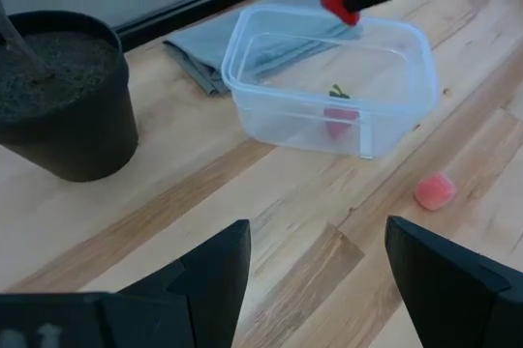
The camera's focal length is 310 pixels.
In the gripper's forward direction, the gap from the tips to the strawberry at (337, 129) measures 17.1 centimetres.
The lateral shift required before the jaws line up with the potted plant is 17.6 centimetres to the left.
Aiming the tool tip at the strawberry at (337, 129) without moving forward requires 3.2 centimetres to the right and 0.2 centimetres up.
The approach depth from the fingertips to the potted plant is about 12.6 centimetres.
